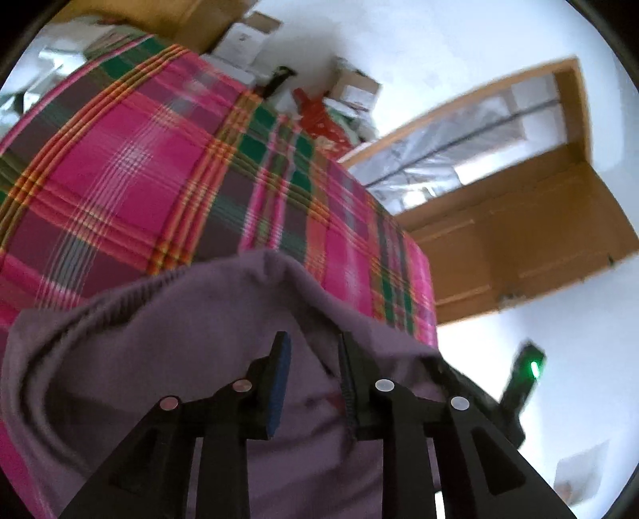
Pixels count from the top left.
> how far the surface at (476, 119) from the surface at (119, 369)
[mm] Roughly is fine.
1888 millimeters
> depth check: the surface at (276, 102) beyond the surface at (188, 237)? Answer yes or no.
Yes
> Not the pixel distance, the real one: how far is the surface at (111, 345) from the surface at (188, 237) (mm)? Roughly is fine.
103 millimeters
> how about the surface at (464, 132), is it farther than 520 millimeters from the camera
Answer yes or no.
Yes
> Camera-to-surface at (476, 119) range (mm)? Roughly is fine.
1136 millimeters
